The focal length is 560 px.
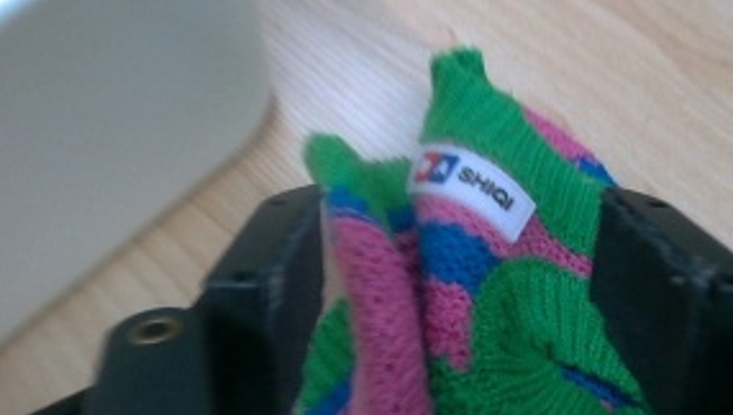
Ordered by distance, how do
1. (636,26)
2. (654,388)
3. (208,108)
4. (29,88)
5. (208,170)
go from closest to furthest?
(654,388) < (29,88) < (208,108) < (208,170) < (636,26)

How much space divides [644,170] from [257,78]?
0.122m

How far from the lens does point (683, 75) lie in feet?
0.607

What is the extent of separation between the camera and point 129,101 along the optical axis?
12.5cm

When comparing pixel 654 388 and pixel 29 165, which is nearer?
pixel 654 388

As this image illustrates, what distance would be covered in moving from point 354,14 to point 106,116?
0.341 feet

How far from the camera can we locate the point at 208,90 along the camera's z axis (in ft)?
0.470

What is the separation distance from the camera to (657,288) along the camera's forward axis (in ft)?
0.248

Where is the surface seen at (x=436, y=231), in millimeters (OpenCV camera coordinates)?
(16, 6, 128)

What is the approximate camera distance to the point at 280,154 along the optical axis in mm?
178

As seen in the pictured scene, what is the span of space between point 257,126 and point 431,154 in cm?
6.4

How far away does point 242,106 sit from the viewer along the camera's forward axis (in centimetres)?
16.0

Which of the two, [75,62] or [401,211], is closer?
[75,62]

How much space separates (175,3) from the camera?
11.5cm

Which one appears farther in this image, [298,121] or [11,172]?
[298,121]

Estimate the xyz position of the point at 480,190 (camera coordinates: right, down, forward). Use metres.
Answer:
(0.027, -0.004, 0.132)

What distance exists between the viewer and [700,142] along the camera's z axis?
17.5 cm

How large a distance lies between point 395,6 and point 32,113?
5.09 inches

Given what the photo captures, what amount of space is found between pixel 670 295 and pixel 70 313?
153 mm

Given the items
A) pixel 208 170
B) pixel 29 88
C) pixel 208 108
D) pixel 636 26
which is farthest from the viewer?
pixel 636 26

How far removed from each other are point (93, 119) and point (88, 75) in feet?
0.040

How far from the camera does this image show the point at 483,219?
0.425 ft

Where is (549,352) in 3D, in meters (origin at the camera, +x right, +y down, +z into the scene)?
(0.038, 0.030, 0.113)
